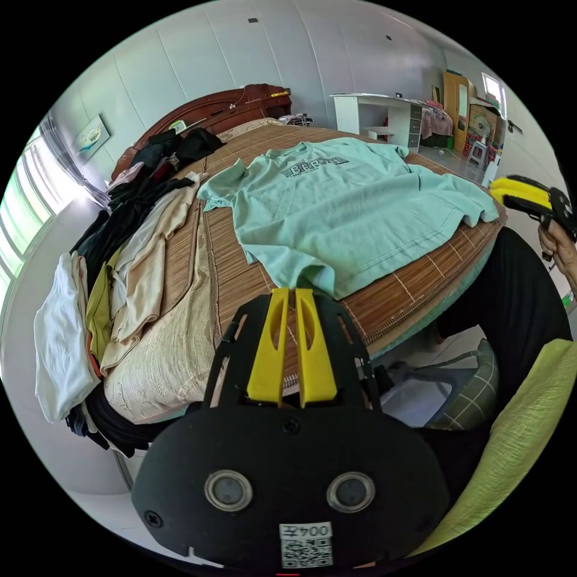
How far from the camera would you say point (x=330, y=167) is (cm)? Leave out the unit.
36.6

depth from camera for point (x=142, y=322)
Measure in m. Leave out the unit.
0.202

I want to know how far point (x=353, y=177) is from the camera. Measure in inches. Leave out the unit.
12.7

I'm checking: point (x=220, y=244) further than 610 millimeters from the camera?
nope

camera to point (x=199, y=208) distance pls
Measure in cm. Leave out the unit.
41.0

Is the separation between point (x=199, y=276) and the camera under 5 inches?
nope

